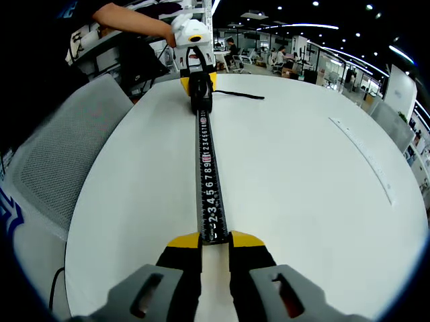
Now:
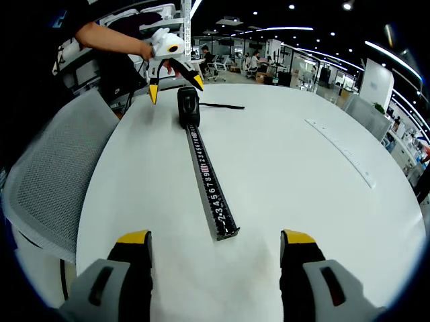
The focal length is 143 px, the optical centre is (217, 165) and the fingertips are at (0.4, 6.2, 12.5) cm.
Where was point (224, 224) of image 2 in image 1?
[214, 228]
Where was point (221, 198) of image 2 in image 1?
[217, 195]
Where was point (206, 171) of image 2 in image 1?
[208, 161]
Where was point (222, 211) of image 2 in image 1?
[215, 211]
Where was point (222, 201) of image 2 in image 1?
[217, 199]
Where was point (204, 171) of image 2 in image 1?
[205, 161]
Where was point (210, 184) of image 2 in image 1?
[209, 177]
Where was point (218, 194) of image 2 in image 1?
[215, 190]
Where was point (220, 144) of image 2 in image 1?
[230, 133]
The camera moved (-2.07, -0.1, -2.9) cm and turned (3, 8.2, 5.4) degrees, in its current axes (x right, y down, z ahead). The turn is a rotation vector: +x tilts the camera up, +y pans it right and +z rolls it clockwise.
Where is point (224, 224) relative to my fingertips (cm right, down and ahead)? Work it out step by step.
Same point in image 1: (214, 228)
Lens distortion: small
With the camera's turn undone = (214, 228) rotated by (-3, -8.2, -5.4) degrees = (200, 239)
Disparity in x = 200 - 224 = -24 px
Pixels from centre = 200 - 217 = -17 px
Depth = (focal length * move right - pixels from centre * move ahead) / disparity = (143 * (-2.07) - (-17) * (-2.9)) / (-24) = (-296.01 - 49.3) / (-24) = -345.31 / (-24) = 14.4 cm
Right of the camera ~ 0.8 cm
Down from the camera ~ 6.4 cm
From the fingertips = (right, down, depth) - fingertips = (0.8, 6.4, 14.4) - (0.4, 6.2, 12.5) = (0.4, 0.2, 1.9) cm
Is that point where the fingertips would close? no
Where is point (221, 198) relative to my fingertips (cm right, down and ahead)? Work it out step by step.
Same point in image 1: (217, 195)
Lens distortion: small
With the camera's turn undone = (217, 195) rotated by (-3, -8.2, -5.4) degrees = (200, 204)
Disparity in x = 200 - 221 = -21 px
Pixels from centre = 200 - 217 = -17 px
Depth = (focal length * move right - pixels from centre * move ahead) / disparity = (143 * (-2.07) - (-17) * (-2.9)) / (-21) = (-296.01 - 49.3) / (-21) = -345.31 / (-21) = 16.4 cm
Right of the camera = (x - centre x) * depth / focal length = (221 - 217) * 16.4 / 143 = 0.5 cm
Down from the camera = (y - centre y) * depth / focal length = (198 - 165) * 16.4 / 143 = 3.8 cm
From the fingertips = (right, down, depth) - fingertips = (0.5, 3.8, 16.4) - (0.4, 6.2, 12.5) = (0.1, -2.4, 3.9) cm
Is that point where the fingertips would close? no
